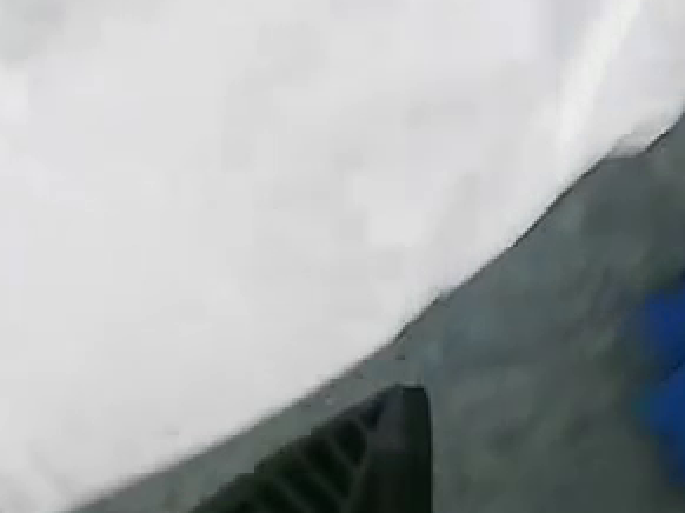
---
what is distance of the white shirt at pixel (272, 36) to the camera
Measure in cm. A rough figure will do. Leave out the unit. 24
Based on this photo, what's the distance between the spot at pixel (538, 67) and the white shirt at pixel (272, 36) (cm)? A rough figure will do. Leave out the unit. 6
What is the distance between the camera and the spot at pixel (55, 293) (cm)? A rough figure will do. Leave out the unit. 25
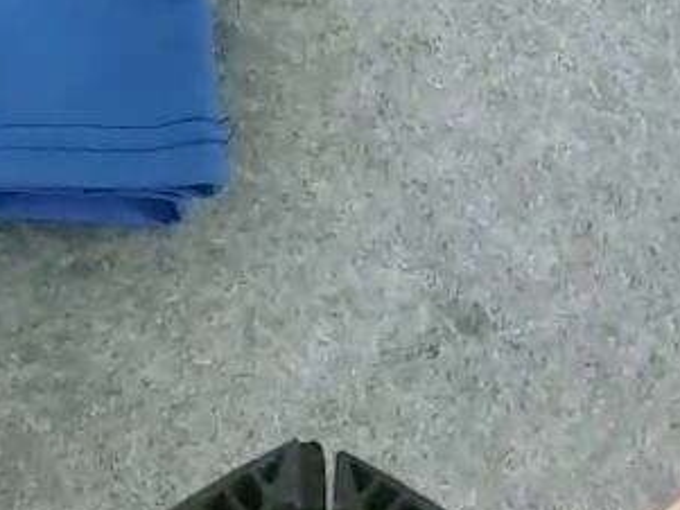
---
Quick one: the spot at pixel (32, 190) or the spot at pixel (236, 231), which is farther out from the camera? spot at pixel (236, 231)
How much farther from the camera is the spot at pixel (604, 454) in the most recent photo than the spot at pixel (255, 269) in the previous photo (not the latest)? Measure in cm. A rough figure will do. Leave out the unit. 12
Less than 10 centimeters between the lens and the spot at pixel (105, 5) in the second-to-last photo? no
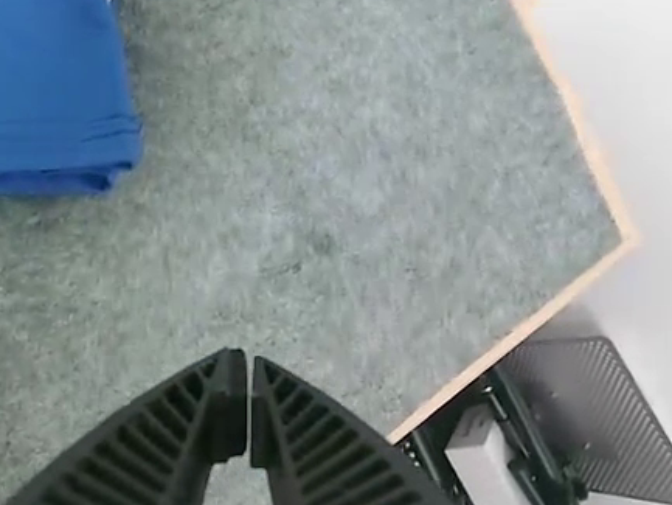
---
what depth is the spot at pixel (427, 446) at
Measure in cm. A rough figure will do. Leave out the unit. 104
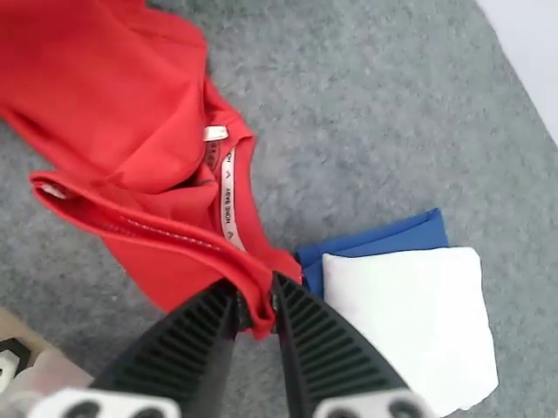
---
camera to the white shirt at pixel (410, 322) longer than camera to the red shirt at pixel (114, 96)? yes
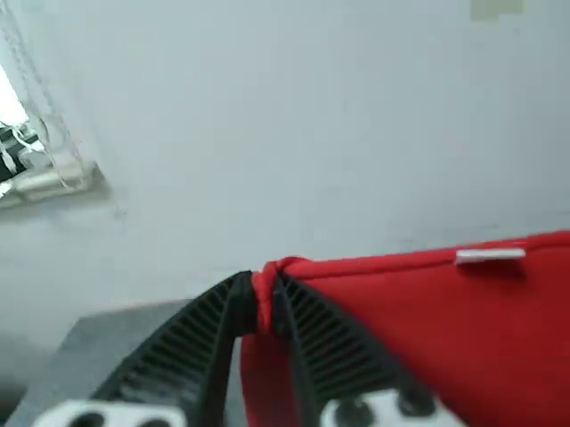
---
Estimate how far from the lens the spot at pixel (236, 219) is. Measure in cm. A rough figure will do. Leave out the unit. 64
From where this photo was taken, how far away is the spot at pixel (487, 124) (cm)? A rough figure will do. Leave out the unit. 52
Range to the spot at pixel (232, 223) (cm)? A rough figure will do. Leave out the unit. 64
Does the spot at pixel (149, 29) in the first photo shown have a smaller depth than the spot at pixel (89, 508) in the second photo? yes
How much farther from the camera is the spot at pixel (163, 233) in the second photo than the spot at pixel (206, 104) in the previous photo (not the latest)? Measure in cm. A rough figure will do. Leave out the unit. 6
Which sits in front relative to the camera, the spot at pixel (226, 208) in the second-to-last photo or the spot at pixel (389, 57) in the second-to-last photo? spot at pixel (226, 208) in the second-to-last photo
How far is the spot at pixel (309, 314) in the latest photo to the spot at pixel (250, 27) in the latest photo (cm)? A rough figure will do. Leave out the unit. 44
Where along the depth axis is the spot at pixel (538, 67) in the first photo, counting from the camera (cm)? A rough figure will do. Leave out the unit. 23
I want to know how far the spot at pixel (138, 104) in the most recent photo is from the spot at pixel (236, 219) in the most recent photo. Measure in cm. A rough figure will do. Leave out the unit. 22
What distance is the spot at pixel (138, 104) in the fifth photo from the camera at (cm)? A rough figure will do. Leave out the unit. 54
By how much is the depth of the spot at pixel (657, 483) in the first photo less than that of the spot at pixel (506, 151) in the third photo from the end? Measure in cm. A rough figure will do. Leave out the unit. 15
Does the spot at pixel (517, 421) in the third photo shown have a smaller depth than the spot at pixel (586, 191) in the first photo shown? no
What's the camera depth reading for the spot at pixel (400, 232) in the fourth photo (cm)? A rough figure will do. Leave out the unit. 30
